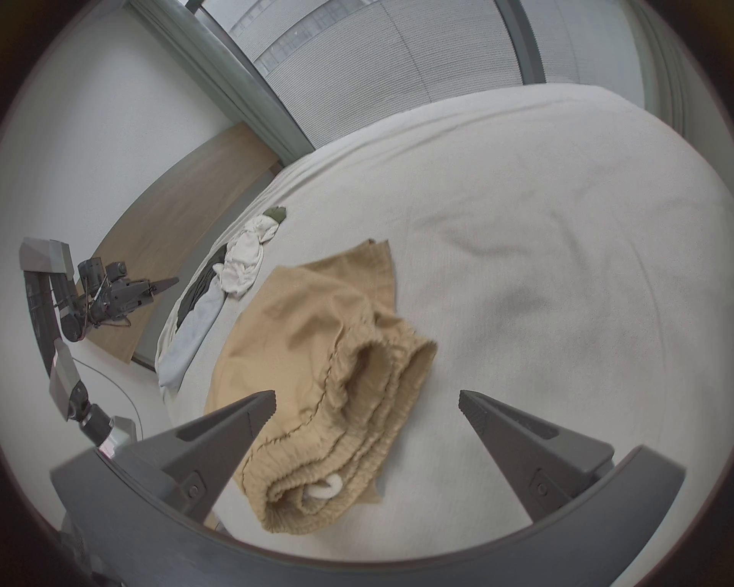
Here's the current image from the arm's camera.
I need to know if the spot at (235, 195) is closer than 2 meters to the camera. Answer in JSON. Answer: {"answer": true}
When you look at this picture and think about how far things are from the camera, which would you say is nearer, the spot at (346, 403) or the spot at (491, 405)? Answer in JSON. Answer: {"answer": "spot at (491, 405)"}
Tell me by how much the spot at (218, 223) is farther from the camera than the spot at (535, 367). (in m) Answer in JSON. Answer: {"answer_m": 0.795}
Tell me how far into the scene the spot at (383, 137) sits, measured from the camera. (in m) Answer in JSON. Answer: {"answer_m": 0.526}
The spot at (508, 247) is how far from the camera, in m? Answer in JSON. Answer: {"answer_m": 0.148}
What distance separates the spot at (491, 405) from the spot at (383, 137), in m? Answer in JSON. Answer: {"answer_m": 0.711}
